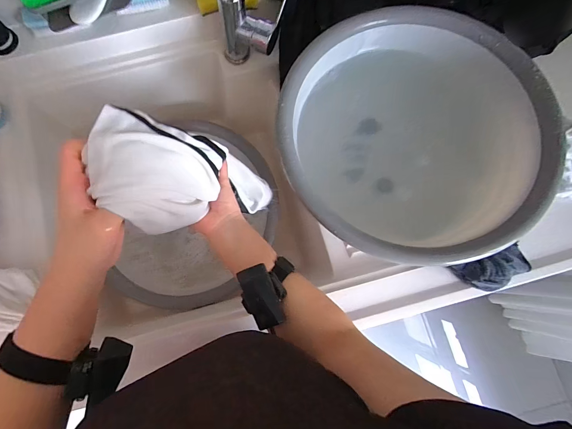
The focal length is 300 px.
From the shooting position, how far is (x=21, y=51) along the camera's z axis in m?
0.480

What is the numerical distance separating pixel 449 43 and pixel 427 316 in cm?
259.0

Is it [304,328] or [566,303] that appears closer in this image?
[304,328]

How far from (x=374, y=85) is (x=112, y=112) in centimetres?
41.2

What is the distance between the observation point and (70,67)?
509 millimetres

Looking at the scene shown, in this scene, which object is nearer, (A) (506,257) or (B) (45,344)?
(B) (45,344)

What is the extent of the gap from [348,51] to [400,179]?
0.718 feet

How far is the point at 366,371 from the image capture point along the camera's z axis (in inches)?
11.09

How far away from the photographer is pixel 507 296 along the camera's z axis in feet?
4.253

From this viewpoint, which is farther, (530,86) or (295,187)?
(530,86)

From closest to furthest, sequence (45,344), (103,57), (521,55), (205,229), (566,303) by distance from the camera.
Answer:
(45,344) → (205,229) → (521,55) → (103,57) → (566,303)

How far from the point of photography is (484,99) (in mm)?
486

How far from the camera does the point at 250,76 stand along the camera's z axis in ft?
1.893

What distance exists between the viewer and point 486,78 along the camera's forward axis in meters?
0.478

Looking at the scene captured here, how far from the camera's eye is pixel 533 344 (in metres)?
1.285

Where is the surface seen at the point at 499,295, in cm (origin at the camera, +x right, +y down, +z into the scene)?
(86.6, 33.5, 132.6)

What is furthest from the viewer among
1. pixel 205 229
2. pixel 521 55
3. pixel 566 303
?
pixel 566 303

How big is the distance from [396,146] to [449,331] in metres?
2.416

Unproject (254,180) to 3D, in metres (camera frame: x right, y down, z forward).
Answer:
(-0.059, -0.060, 0.531)

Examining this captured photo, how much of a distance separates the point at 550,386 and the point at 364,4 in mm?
1698

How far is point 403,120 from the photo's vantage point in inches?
20.54

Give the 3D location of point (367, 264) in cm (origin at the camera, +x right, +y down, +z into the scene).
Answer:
(12.8, 8.2, 49.9)

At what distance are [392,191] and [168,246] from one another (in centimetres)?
43.9
